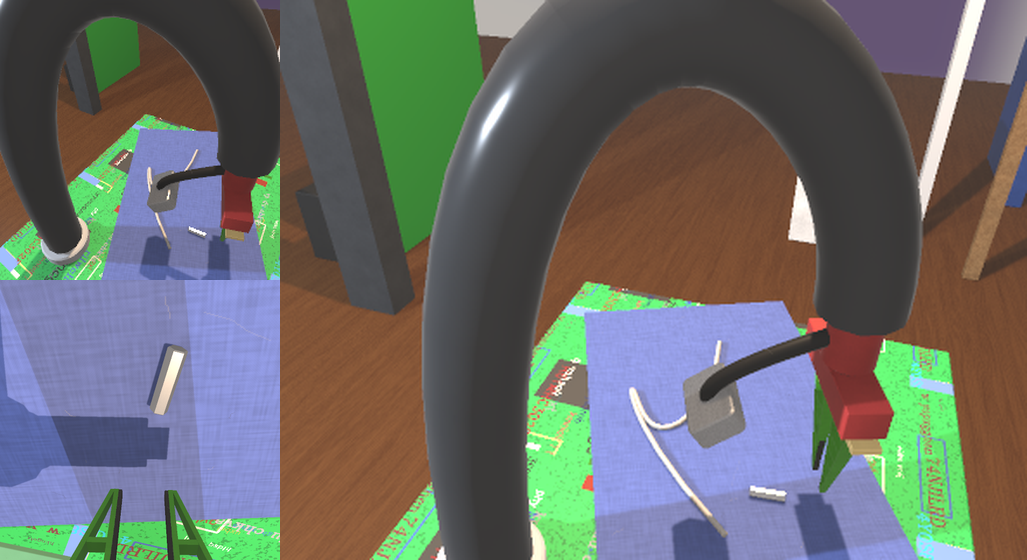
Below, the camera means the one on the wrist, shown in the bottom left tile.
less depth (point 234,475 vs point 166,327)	Point 166,327
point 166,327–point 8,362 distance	8 cm
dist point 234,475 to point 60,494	12 cm
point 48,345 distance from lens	12 cm
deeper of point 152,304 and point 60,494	Point 60,494
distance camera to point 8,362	13 cm
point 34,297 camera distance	11 cm
